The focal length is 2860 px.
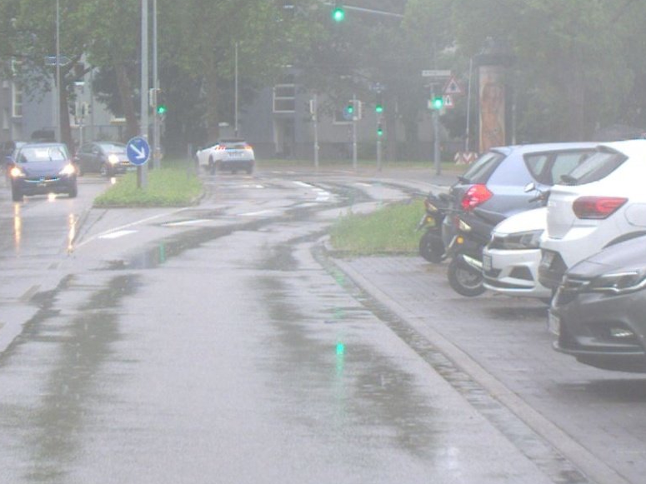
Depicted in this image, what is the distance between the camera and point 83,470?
13.2 m

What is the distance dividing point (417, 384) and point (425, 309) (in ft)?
24.7

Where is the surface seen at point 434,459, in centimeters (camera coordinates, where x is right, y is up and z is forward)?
(53, -102, 1360)

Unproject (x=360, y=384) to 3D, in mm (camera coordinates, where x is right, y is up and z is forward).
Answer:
(229, -874, 17719)

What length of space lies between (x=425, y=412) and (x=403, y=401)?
61 cm

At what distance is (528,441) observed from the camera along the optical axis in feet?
47.7

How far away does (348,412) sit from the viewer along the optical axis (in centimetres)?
1605

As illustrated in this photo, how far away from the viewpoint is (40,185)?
74.5 m

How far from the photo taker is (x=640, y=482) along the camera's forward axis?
12.8 meters

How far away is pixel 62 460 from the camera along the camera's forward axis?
44.3ft

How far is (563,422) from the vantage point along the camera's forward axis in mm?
15414

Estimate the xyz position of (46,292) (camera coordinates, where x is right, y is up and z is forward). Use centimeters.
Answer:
(-266, -49, 2738)

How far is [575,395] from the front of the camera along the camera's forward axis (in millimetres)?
16948

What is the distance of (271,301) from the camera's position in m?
26.2
